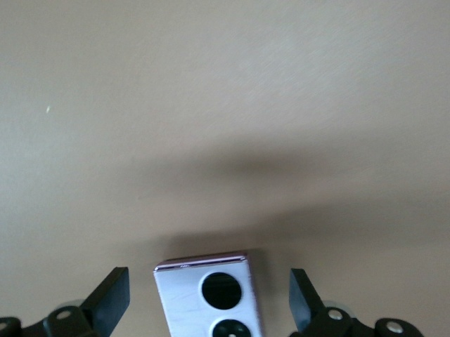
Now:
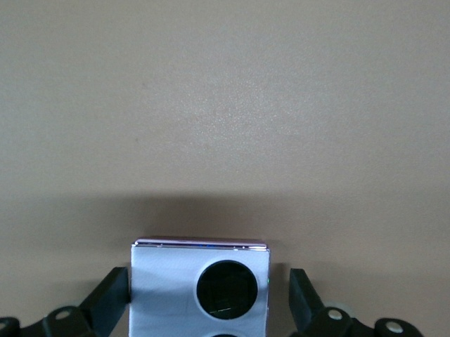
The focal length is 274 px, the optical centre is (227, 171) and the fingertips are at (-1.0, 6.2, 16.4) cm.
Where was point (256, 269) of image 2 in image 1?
[238, 276]
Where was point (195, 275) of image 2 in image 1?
[198, 284]
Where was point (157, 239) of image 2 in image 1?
[169, 263]
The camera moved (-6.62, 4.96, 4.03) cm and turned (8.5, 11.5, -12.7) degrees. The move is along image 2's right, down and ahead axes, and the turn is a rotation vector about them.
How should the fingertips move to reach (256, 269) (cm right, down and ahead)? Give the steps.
In image 1: (238, 276)
Lens distortion: small
Without the rotation = (238, 276) rotated by (-8.5, -11.5, 12.7) degrees = (151, 322)
Shift in x = 151 - 256 = -105 px
Pixels from centre = 151 - 227 = -76 px
Depth = (focal length * move right - pixels from centre * move ahead) / shift = (274 * (-6.62) - (-76) * 4.03) / (-105) = (-1813.88 - (-306.28)) / (-105) = -1507.6 / (-105) = 14.4 cm
Right of the camera = (x - centre x) * depth / focal length = (256 - 227) * 14.4 / 274 = 1.5 cm
Down from the camera = (y - centre y) * depth / focal length = (269 - 171) * 14.4 / 274 = 5.2 cm
Offset = (right, down, depth) - fingertips = (1.5, 5.2, 14.4) - (-1.0, 6.2, 16.4) = (2.5, -1.0, -2.0) cm
Would the fingertips close on that exact spot? maybe
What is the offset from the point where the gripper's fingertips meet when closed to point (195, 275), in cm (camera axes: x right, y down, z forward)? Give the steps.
In image 1: (198, 284)
Lens distortion: small
Without the rotation = (198, 284) rotated by (-8.5, -11.5, 12.7) degrees = (103, 326)
Shift in x = 103 - 195 = -92 px
Pixels from centre = 103 - 227 = -124 px
Depth = (focal length * move right - pixels from centre * move ahead) / shift = (274 * (-6.62) - (-124) * 4.03) / (-92) = (-1813.88 - (-499.72)) / (-92) = -1314.16 / (-92) = 14.3 cm
Right of the camera = (x - centre x) * depth / focal length = (195 - 227) * 14.3 / 274 = -1.7 cm
Down from the camera = (y - centre y) * depth / focal length = (275 - 171) * 14.3 / 274 = 5.4 cm
Offset = (right, down, depth) - fingertips = (-1.7, 5.4, 14.3) - (-1.0, 6.2, 16.4) = (-0.7, -0.8, -2.1) cm
Would the fingertips close on that exact spot? maybe
